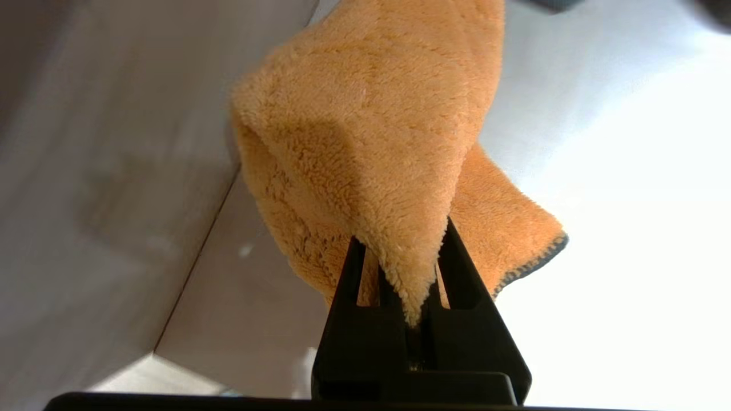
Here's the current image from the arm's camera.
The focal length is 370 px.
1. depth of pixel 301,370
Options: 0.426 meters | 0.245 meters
0.245 meters
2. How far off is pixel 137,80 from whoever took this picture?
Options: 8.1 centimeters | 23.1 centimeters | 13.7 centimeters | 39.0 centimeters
13.7 centimeters
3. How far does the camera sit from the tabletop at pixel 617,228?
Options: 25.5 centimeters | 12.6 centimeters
25.5 centimeters
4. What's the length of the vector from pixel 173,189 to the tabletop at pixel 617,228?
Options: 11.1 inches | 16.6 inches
11.1 inches
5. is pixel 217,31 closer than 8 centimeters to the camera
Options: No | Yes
No
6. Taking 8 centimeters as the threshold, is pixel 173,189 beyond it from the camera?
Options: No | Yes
Yes
